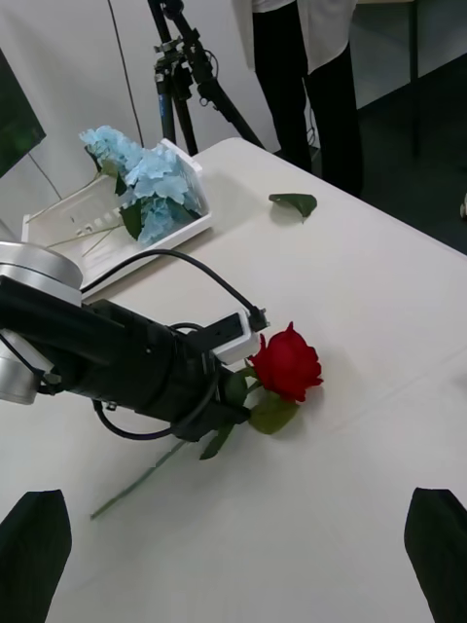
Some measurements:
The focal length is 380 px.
**Question:** From the camera's viewpoint, on which side of the green stem seen at 146,474 is the red rose seen at 287,364 located: left or right?
**Answer:** Right.

**Question:** To tow the green stem seen at 146,474 toward the nearer side edge of the picture, do you pull it left?
**Answer:** Yes.

**Question:** Cutting away the image from the top down, is the green stem seen at 146,474 gone before the red rose seen at 287,364?
**Answer:** No.

